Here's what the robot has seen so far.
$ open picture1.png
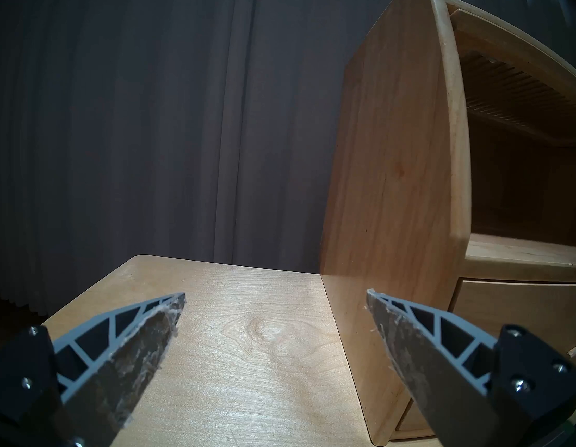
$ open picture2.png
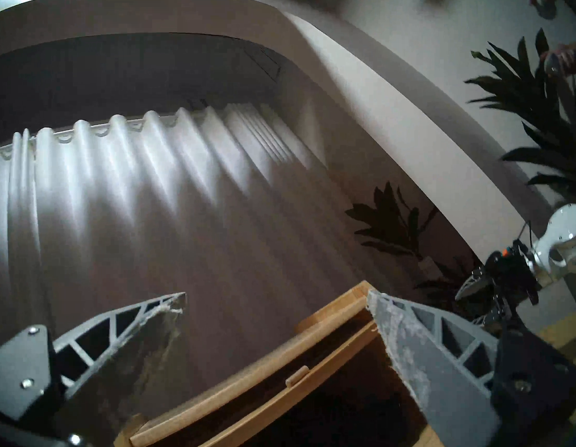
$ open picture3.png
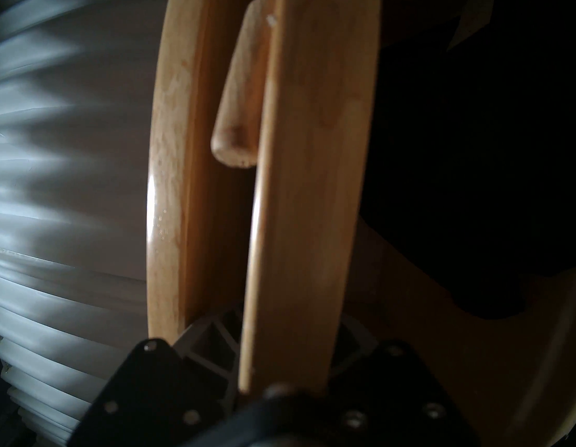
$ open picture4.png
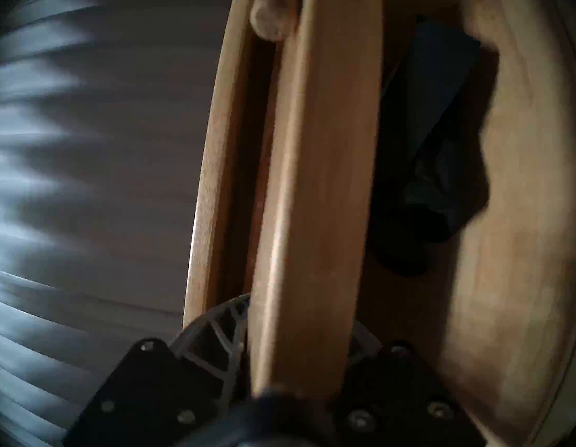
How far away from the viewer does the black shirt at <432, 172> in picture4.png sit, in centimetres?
approx. 19.2 cm

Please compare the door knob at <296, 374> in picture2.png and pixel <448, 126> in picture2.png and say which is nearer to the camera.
the door knob at <296, 374> in picture2.png

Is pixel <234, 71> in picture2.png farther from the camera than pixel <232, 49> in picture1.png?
yes

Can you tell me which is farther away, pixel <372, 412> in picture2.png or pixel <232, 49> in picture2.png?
pixel <232, 49> in picture2.png

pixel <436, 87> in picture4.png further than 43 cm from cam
no

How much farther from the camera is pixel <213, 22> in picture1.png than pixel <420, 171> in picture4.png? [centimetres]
63.9 cm

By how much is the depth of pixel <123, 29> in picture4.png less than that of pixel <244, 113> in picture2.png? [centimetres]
118.5 cm

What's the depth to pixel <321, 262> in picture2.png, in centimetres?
approx. 144.2 cm

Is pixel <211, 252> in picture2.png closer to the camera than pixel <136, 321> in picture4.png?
no

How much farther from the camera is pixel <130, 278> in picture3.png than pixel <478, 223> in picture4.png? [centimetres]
74.5 cm

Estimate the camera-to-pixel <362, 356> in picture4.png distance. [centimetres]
approx. 7.9 cm

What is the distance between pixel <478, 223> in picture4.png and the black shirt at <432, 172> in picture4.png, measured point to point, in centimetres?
approx. 5.4 cm

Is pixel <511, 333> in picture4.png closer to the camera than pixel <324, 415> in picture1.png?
yes

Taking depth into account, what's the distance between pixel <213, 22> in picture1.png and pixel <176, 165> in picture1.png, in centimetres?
approx. 54.6 cm

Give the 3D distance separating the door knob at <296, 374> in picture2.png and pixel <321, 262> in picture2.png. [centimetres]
approx. 117.6 cm

